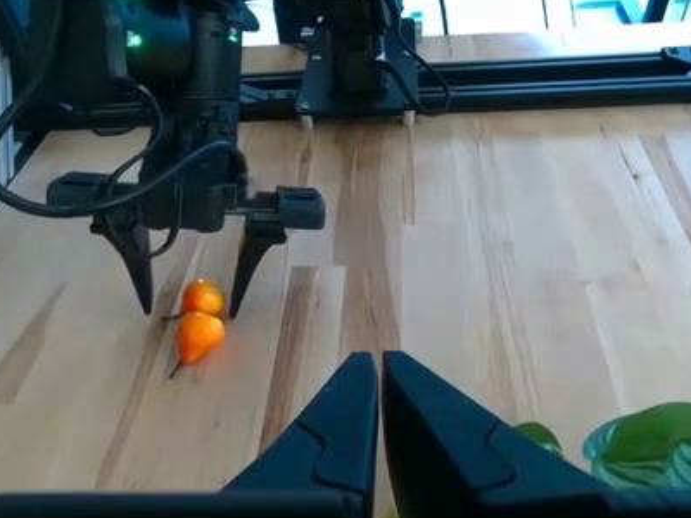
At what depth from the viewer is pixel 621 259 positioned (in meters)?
0.429

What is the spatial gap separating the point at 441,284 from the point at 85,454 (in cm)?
27.3

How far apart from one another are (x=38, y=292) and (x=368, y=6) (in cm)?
38.5

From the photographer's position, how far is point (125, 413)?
369mm

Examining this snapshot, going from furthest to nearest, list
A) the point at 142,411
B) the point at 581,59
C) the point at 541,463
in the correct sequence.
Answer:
the point at 581,59 → the point at 142,411 → the point at 541,463

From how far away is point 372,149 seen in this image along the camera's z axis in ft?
1.842

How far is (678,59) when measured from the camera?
589 mm

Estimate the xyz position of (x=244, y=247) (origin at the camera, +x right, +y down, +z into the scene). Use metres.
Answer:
(-0.073, -0.008, 0.404)

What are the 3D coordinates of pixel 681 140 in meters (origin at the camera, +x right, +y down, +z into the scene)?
(0.313, -0.110, 0.529)

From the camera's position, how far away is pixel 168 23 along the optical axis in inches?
12.36

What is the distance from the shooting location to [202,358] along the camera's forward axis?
396 mm

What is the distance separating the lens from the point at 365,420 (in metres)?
0.074

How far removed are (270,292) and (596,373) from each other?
238 mm

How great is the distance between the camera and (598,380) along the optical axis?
358 mm

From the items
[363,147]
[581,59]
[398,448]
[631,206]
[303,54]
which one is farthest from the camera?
[303,54]

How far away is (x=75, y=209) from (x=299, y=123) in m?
0.326

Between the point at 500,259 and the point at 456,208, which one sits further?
the point at 456,208

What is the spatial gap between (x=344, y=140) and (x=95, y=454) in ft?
1.214

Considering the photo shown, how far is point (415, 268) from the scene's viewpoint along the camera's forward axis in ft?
1.448

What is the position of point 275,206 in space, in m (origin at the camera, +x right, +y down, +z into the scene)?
(-0.051, -0.038, 0.405)

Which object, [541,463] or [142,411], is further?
[142,411]

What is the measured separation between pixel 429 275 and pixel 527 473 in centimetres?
37.7

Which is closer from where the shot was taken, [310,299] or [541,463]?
[541,463]
